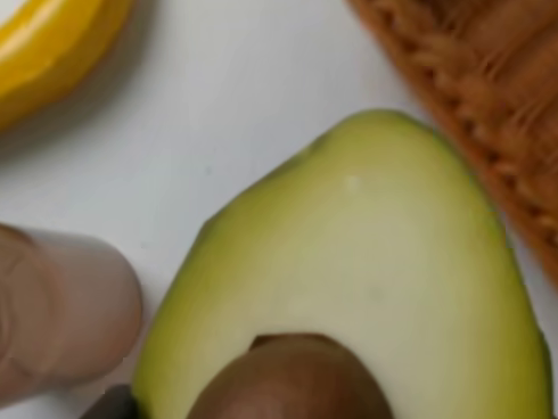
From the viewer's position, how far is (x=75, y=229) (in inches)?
12.09

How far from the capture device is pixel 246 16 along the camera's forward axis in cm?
29.9

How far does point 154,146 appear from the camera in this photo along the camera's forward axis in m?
0.31

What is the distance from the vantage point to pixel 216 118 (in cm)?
30.3

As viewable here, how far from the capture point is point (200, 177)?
0.31m

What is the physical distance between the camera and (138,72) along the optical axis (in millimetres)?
303

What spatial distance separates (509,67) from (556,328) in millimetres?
108

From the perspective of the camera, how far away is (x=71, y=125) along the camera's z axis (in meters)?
0.31

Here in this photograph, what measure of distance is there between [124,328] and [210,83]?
0.359 ft

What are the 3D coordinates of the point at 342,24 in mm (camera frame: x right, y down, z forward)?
(27, -78, 296)

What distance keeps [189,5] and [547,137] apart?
15.6 centimetres

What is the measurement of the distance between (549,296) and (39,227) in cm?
21.9

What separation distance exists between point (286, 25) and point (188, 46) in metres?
0.04

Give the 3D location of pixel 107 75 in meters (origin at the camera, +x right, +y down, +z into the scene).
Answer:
(-0.074, -0.058, 0.304)

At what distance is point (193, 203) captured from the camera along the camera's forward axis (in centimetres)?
30.5

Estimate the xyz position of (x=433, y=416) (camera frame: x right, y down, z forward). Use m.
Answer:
(0.020, 0.027, 0.090)

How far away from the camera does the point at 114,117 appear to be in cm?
30.6

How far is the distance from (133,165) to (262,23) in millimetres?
83
